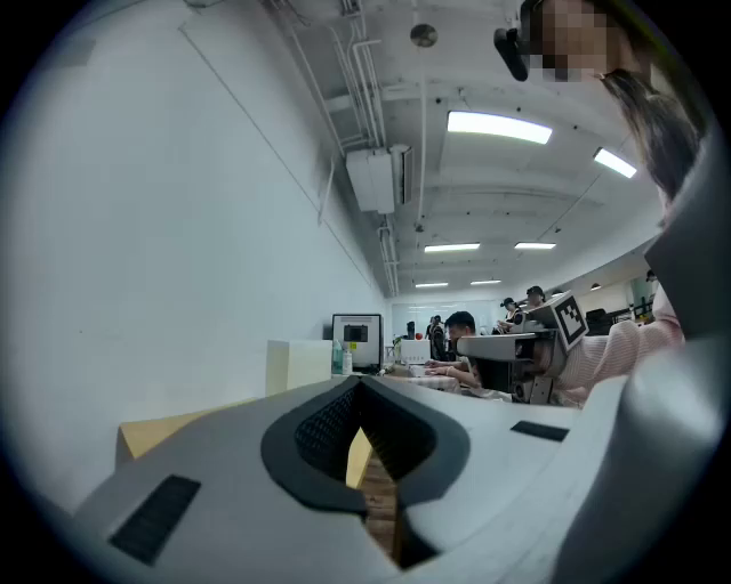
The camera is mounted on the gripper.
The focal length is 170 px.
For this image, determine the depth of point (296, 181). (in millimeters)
The camera is 1056 mm from point (296, 181).
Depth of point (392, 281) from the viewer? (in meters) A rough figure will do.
I'd estimate 4.78 m.
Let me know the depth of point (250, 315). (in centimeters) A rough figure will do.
About 73 cm from the camera.
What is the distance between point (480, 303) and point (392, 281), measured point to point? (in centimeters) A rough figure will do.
Close to 302 cm.
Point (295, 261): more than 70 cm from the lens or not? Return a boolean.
true
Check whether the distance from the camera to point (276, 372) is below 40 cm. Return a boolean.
true
